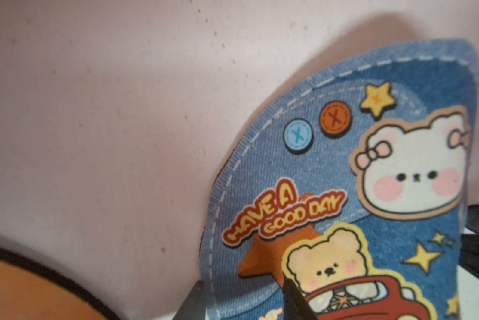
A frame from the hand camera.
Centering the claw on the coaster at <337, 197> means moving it 44 mm to the right and 39 mm up.
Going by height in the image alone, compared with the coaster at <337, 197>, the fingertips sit lower.
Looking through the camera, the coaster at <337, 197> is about 93 mm away.
